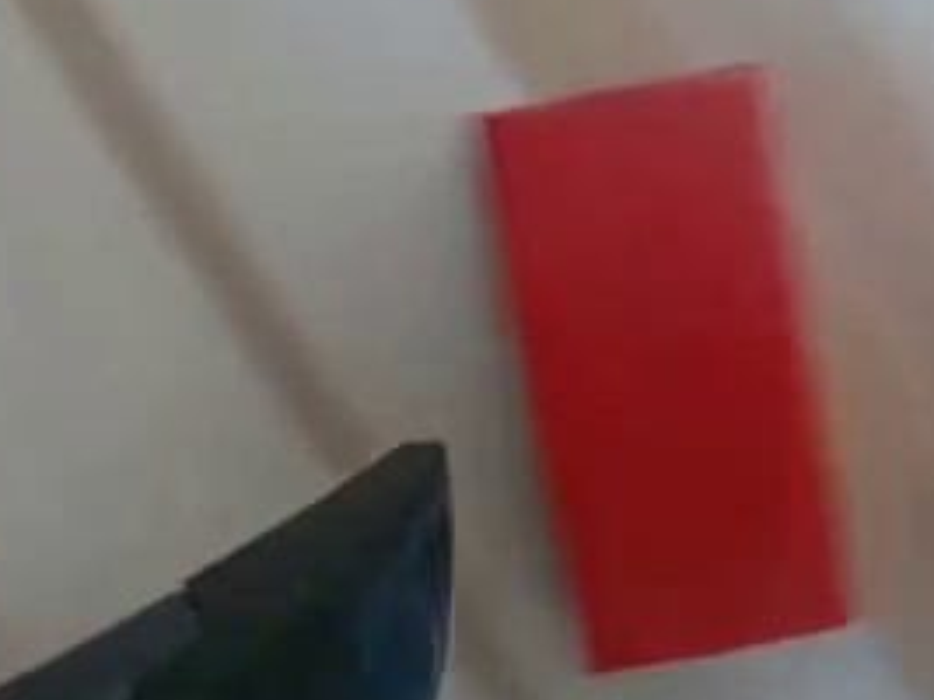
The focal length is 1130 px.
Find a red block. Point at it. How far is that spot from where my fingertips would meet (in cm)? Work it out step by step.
Where the fingertips would meet: pixel (750, 493), depth ≈ 10.9 cm
Red block: pixel (634, 176), depth ≈ 11.7 cm
Ahead = object depth − fingertip depth = 11.7 − 10.9 = 0.8 cm
Right of the fingertips ≈ -1.1 cm
Down from the fingertips ≈ -3.1 cm
Total distance = √(ahead² + right² + down²) = √(0.8² + (-1.1)² + (-3.1)²) = 3.4 cm
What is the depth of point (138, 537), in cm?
13.7
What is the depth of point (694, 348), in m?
0.117
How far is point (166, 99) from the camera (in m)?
0.130
